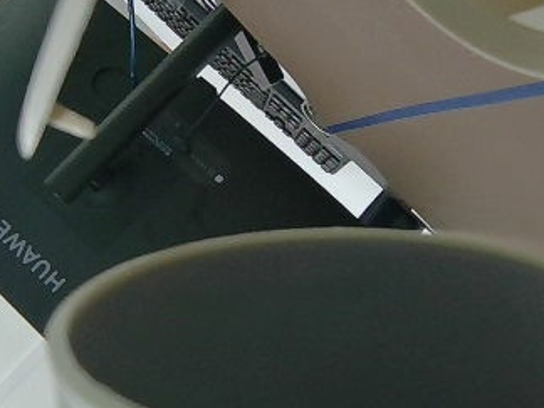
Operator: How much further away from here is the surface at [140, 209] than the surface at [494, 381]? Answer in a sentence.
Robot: Along the depth axis, the surface at [140, 209] lies beyond the surface at [494, 381] by 690 mm.
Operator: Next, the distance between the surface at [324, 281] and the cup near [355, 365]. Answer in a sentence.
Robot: The surface at [324, 281] and the cup near [355, 365] are 17 mm apart.
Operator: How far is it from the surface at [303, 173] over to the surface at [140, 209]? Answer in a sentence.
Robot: The distance of the surface at [303, 173] from the surface at [140, 209] is about 181 mm.
